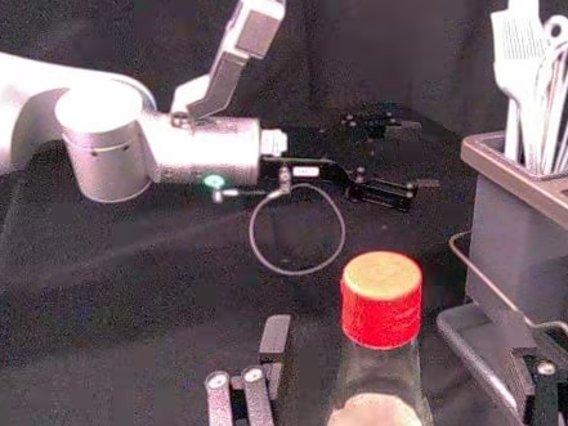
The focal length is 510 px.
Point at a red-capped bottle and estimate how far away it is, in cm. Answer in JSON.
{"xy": [379, 398], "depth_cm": 18.7}
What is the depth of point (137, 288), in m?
0.42
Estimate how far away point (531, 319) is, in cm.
33.2
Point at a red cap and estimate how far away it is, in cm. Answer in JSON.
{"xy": [381, 279], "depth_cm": 18.2}
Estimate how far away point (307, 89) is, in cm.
86.7
